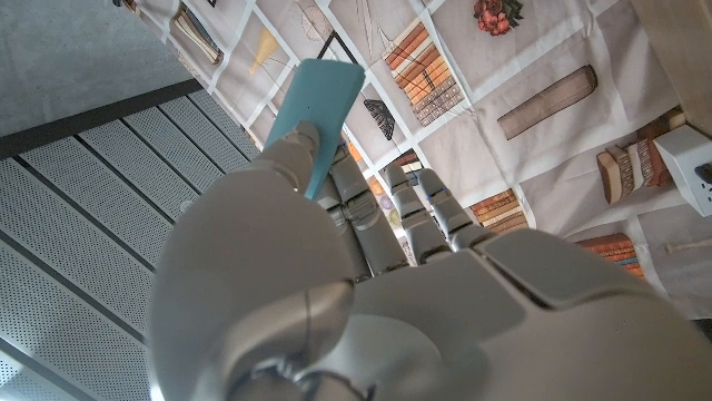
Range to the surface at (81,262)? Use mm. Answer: 961 mm
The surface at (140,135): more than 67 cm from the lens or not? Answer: Yes
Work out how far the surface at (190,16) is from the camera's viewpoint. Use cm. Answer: 72.1 cm
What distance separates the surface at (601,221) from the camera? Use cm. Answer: 54.6 cm
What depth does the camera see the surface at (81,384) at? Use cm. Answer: 85.8 cm
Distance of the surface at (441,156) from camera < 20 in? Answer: No
